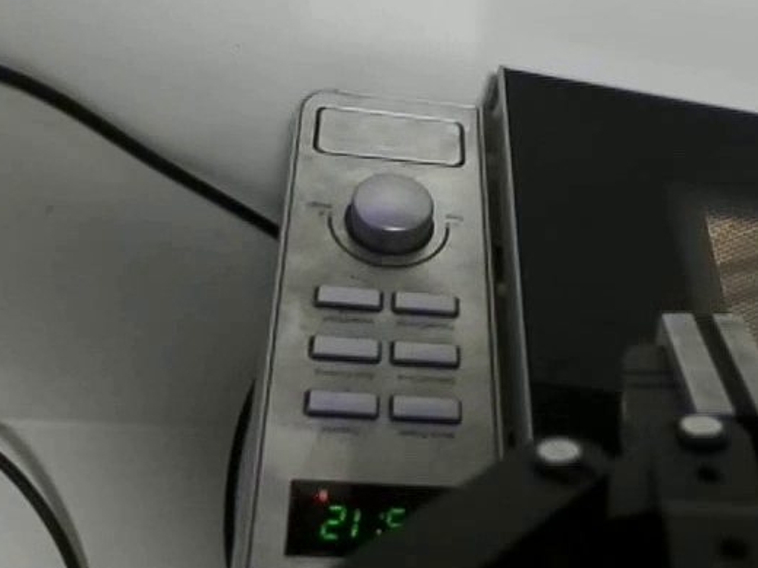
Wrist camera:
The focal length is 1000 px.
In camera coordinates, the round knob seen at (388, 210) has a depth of 365 millimetres.
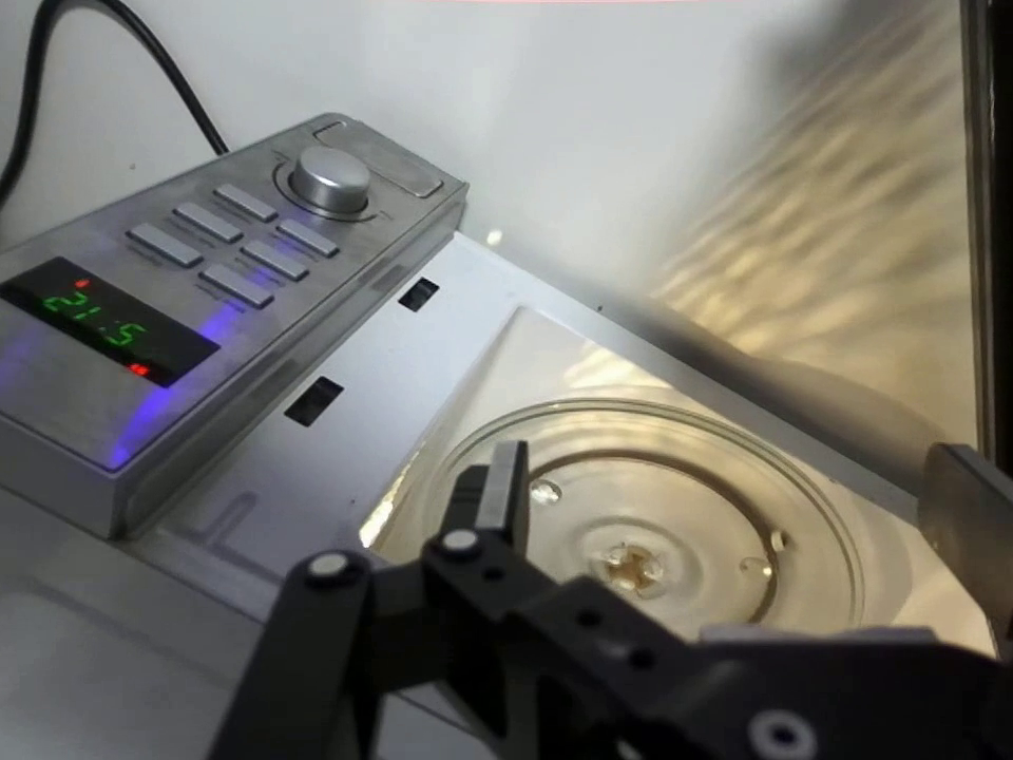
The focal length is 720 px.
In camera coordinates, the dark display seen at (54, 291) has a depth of 210 millimetres.
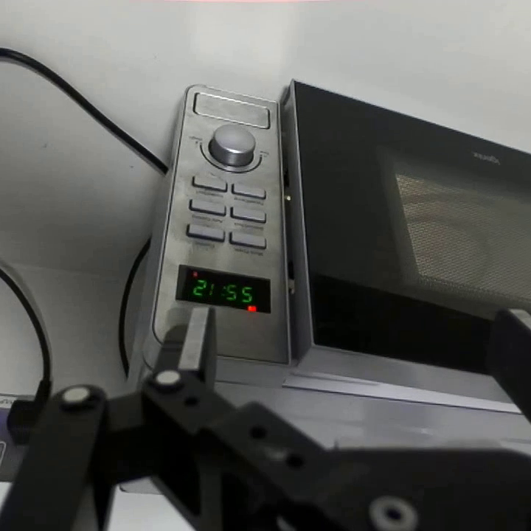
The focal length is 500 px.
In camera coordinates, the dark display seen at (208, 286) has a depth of 289 millimetres.
